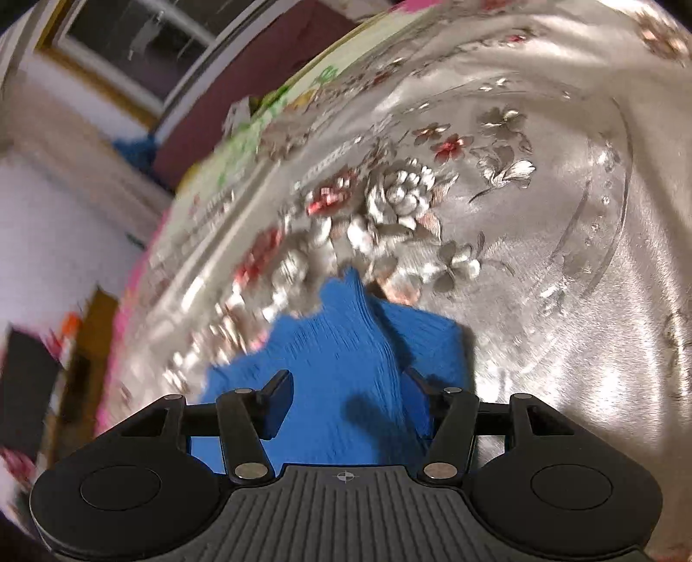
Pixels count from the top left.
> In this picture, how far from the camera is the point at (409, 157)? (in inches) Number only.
11.4
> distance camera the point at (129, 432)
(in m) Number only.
0.062
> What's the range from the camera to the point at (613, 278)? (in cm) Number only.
12.8
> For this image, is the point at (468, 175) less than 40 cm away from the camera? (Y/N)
Y.
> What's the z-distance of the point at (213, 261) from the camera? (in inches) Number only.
20.2
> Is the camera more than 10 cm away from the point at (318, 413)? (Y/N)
Y.
